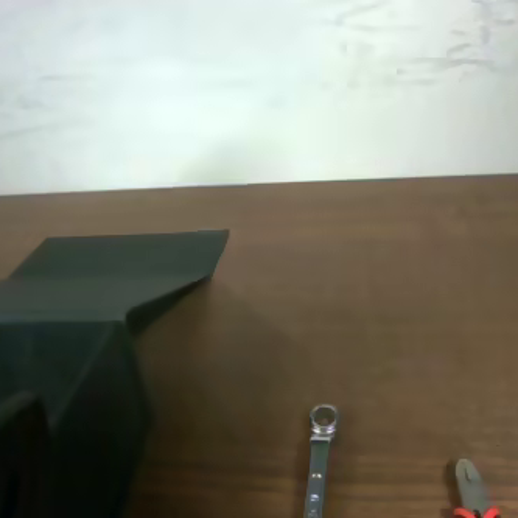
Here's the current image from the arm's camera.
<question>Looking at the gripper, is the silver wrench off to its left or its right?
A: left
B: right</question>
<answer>B</answer>
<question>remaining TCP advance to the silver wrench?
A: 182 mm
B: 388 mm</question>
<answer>A</answer>
